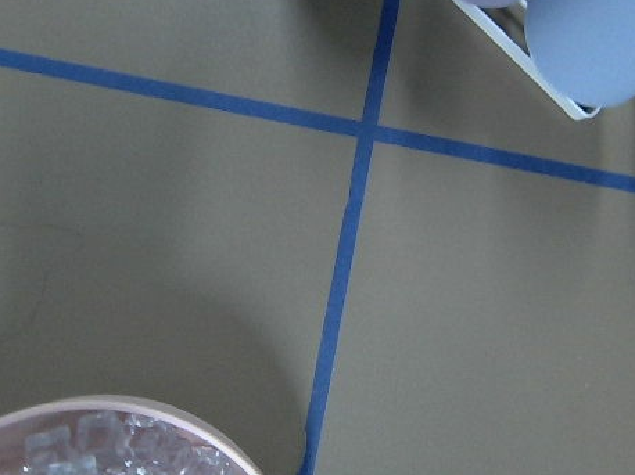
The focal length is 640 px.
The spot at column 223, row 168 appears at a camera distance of 37.7 centimetres.
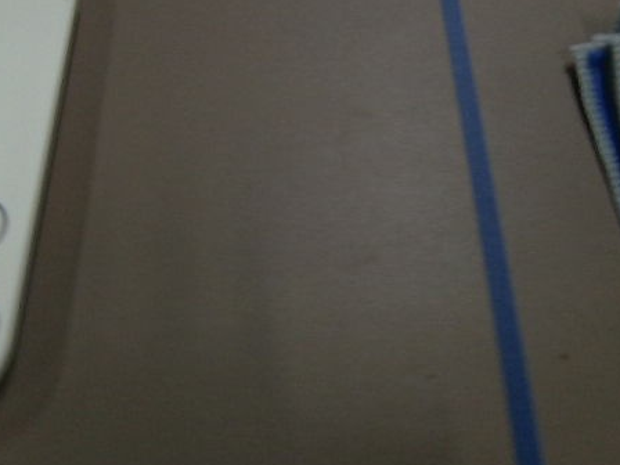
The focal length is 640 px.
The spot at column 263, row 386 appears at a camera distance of 26.0 centimetres.
